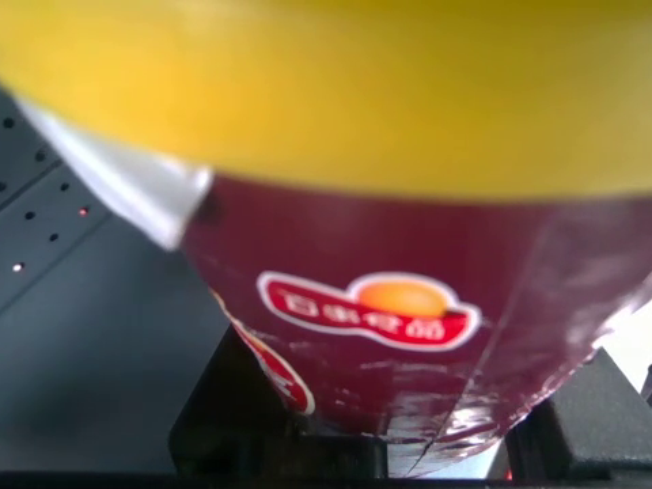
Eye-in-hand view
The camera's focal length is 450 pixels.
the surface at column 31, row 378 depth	250mm
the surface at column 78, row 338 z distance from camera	262mm
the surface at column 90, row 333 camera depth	264mm
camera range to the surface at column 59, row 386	250mm
